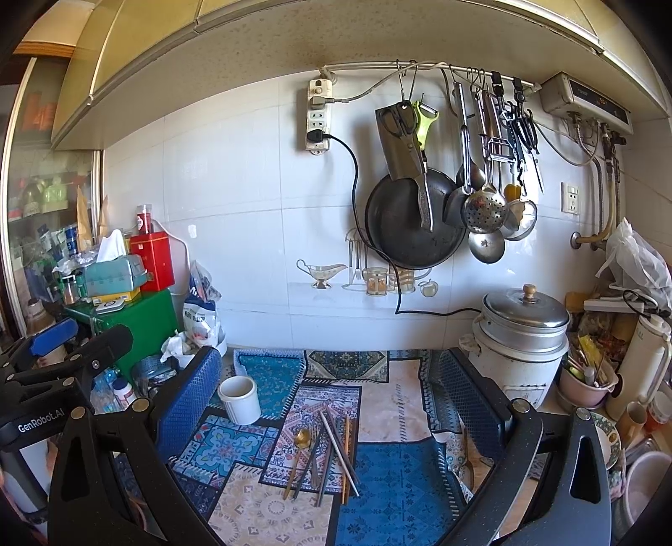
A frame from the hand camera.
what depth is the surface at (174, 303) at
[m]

approximately 0.794m

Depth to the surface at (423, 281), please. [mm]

approximately 631mm

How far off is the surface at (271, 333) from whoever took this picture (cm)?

approximately 76.1cm

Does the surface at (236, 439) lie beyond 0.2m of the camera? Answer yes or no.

yes

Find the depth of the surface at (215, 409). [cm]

approximately 55.7cm

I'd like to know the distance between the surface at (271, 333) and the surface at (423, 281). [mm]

approximately 465mm

